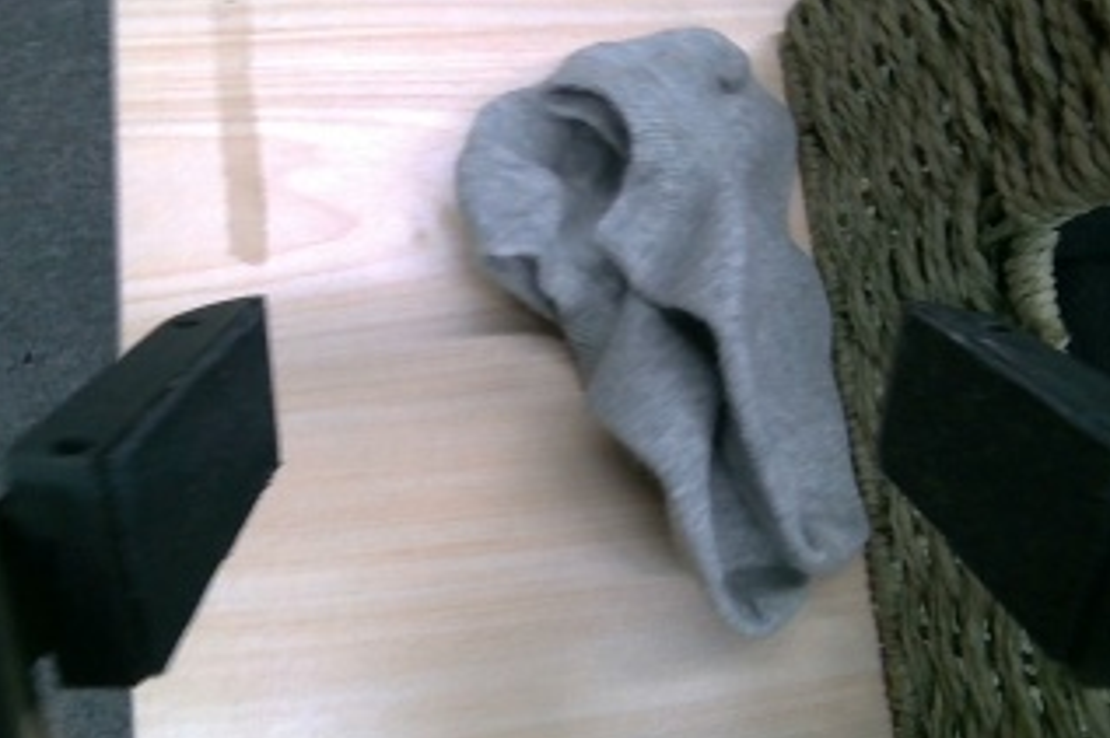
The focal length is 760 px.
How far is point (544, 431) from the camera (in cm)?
19.7
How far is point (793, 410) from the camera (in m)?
0.198
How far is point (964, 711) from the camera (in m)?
0.168
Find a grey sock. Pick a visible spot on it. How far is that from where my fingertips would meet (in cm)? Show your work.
Where the fingertips would meet: pixel (596, 353), depth ≈ 11.2 cm
Grey sock: pixel (625, 173), depth ≈ 18.8 cm
Forward = object depth − fingertip depth = 18.8 − 11.2 = 7.6 cm
Right of the fingertips ≈ 1.4 cm
Down from the fingertips ≈ -4.3 cm
Straight-line distance = √(forward² + right² + down²) = √(7.6² + 1.4² + (-4.3)²) = 8.8 cm
